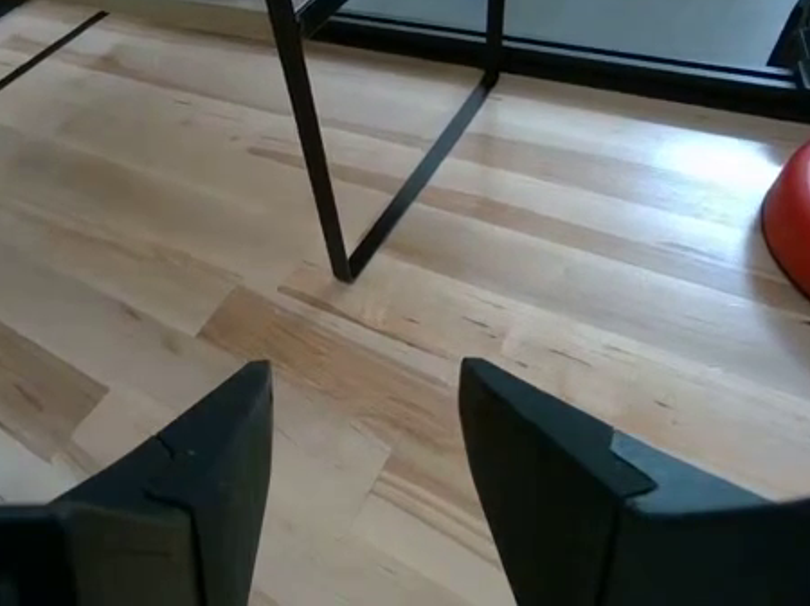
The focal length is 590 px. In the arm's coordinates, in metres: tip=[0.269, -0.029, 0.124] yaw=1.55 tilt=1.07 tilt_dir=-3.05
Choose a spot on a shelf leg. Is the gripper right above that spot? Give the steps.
Shelf leg: pixel (315, 130)
Going straight down, the gripper lands at: (424, 575)
Gap right in the picture ≈ -0.022 m
Gap up in the picture ≈ 0.142 m
Picture right, in the arm's axes = (cos(yaw), sin(yaw)) = (cos(1.55), sin(1.55)) = (0.021, 1.000)
Picture up, in the arm's axes = (-sin(yaw), cos(yaw)) = (-1.000, 0.021)
Move = gap right * picture right + gap up * picture up = -0.022 * (0.021, 1.000) + 0.142 * (-1.000, 0.021) = (-0.142, -0.019) m
Target = tip + move = (0.269, -0.029) + (-0.142, -0.019) = (0.127, -0.048) m
Distance to move = sqrt((-0.142)^2 + (-0.019)^2) = 0.143 m
Lined up (within 0.02 m)? 0.143 >= 0.02, so no
